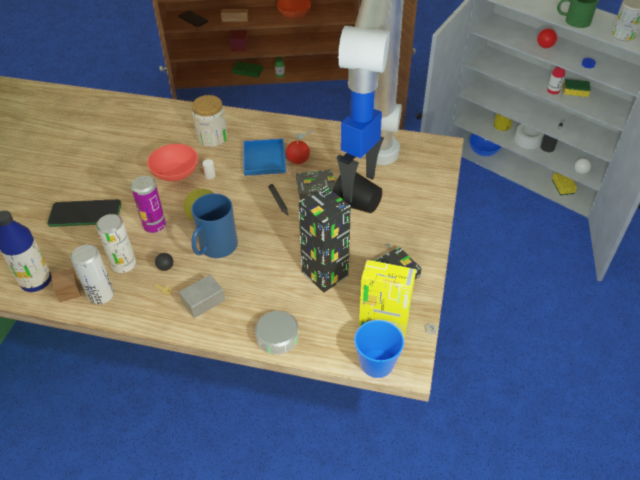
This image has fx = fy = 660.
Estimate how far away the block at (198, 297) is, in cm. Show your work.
Physical size ≈ 8.0 cm
Edges: (184, 306), (219, 286)
Apparent size = √((219 − 184)² + (306 − 286)²) = 40 px
Distance from the camera = focal length × physical size / apparent size = 660 × 8.0 / 40 = 132.0 cm
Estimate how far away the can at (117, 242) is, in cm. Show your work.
Physical size ≈ 5.0 cm
Edges: (104, 247), (128, 239)
Apparent size = √((128 − 104)² + (247 − 239)²) = 25 px
Distance from the camera = focal length × physical size / apparent size = 660 × 5.0 / 25 = 132.0 cm
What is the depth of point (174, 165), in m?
1.65
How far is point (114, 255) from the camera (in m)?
1.37
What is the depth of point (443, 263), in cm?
142.9
